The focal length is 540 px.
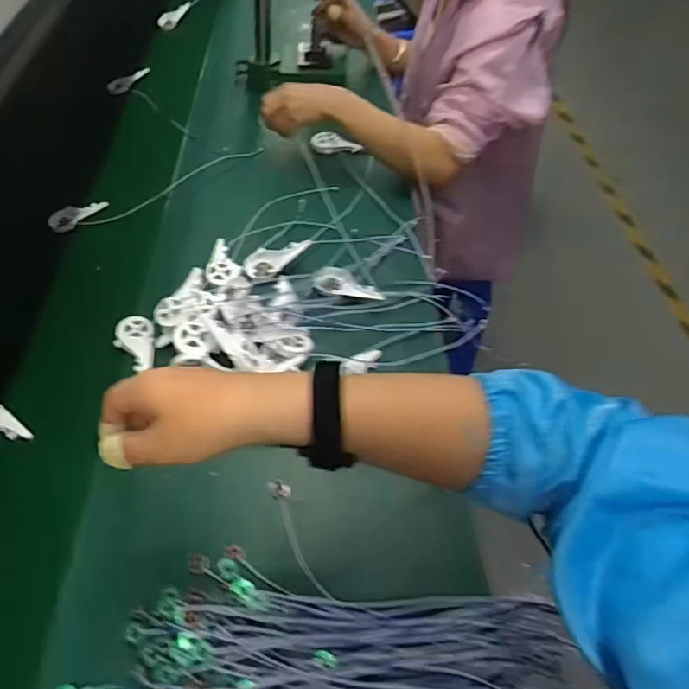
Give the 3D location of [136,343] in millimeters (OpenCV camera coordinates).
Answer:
(-258, -1, 637)

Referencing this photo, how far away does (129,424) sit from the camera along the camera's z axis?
0.403 m

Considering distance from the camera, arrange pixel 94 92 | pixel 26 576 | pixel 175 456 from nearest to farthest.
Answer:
pixel 175 456 < pixel 26 576 < pixel 94 92

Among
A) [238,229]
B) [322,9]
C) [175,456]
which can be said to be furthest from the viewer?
[322,9]

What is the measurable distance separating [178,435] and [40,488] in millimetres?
319

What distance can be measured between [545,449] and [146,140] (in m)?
0.857

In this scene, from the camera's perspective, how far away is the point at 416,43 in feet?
3.355

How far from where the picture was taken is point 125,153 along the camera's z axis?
894 millimetres

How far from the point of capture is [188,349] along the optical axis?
0.603 metres

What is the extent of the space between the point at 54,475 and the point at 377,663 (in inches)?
14.34

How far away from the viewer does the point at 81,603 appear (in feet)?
1.677

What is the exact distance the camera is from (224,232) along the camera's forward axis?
0.776 m

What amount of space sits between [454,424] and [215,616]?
0.906 feet

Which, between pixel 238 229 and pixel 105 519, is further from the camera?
pixel 238 229

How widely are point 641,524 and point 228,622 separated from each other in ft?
1.069

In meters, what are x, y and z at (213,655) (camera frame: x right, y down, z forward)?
(-0.113, 0.258, 0.461)

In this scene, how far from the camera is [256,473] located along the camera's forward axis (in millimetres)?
569

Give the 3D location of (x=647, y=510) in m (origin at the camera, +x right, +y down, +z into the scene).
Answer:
(0.146, 0.081, 0.313)

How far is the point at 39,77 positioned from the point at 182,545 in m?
1.154

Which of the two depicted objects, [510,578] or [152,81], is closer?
[510,578]

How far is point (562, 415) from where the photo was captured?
346 mm

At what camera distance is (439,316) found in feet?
2.411

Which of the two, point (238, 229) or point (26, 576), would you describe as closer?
point (26, 576)
